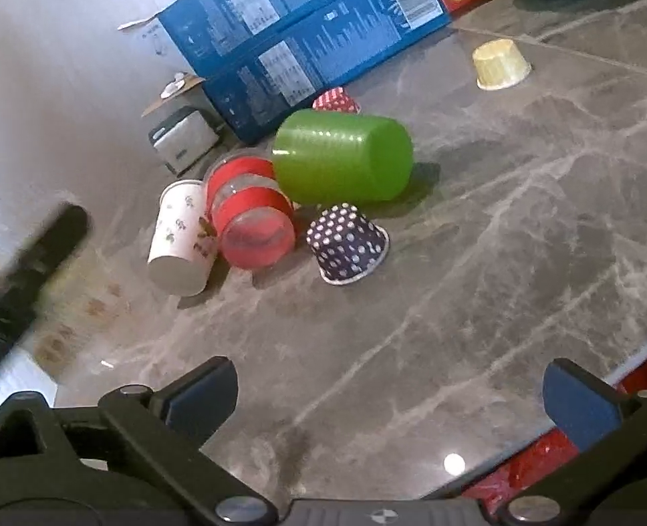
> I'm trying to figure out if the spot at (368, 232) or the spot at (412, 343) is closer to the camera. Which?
spot at (412, 343)
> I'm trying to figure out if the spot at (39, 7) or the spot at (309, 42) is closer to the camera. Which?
spot at (309, 42)
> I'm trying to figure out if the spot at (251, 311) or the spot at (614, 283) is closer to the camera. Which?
spot at (614, 283)
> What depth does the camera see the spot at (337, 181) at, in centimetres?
33.3
